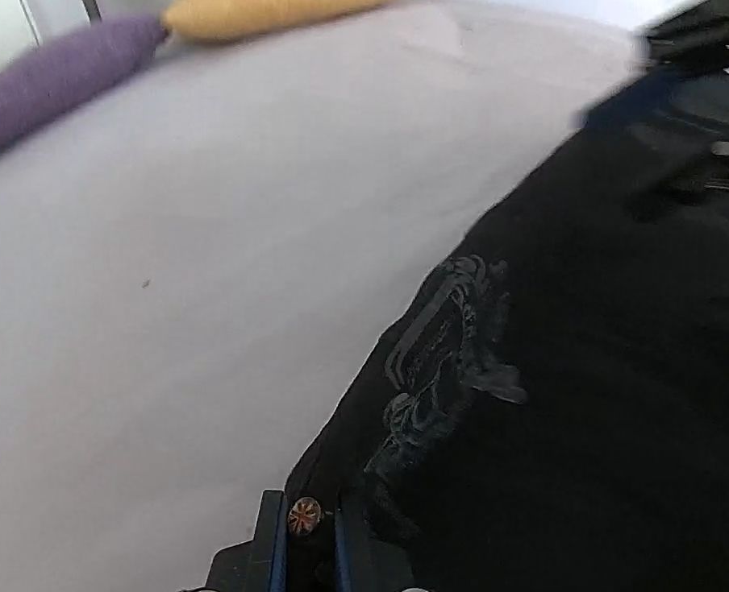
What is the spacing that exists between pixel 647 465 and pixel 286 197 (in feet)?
0.872

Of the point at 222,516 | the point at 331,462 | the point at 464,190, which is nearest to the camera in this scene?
the point at 331,462

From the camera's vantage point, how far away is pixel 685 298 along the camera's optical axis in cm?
19.4

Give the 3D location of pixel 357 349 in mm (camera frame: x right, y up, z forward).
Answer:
(-3, -24, 223)

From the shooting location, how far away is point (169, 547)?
16.2cm

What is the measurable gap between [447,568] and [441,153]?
0.289 meters

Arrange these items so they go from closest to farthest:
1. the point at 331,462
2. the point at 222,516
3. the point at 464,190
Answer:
the point at 331,462, the point at 222,516, the point at 464,190

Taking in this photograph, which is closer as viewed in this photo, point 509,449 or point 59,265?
point 509,449

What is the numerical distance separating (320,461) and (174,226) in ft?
0.834

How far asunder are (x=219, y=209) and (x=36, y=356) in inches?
6.15

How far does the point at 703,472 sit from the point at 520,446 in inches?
2.81

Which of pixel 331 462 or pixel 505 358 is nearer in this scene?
pixel 331 462

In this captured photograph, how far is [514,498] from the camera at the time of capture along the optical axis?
0.457 ft

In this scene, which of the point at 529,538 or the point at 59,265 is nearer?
the point at 529,538

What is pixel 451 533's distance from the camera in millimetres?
135

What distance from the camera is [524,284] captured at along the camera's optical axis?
8.09 inches

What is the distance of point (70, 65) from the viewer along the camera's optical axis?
22.57 inches

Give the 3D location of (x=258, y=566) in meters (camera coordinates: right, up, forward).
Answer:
(-0.019, -0.050, 0.082)

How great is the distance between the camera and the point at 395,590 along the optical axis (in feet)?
0.252

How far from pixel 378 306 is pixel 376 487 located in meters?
0.110

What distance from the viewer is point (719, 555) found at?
0.116 meters

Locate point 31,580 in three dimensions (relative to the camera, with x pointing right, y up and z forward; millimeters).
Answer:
(-140, -115, 150)

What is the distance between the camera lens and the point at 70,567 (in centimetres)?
15.6
